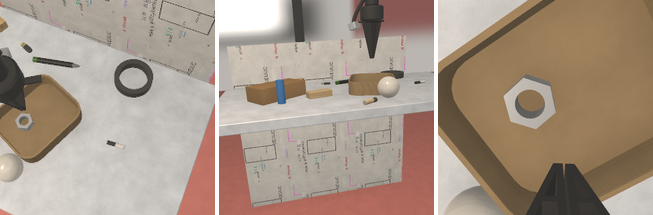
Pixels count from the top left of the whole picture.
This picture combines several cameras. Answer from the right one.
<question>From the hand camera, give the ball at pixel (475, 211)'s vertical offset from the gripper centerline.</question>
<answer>Just 0.074 m down.</answer>
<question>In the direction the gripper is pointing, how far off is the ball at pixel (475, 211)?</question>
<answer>Roughly 0.060 m.</answer>
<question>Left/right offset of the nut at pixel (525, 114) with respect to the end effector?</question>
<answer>0.029 m to the left, approximately.</answer>
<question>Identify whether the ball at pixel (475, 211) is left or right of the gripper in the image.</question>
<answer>My answer: left.</answer>
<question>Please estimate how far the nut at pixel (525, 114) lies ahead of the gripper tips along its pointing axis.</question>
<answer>Still 0.097 m.</answer>
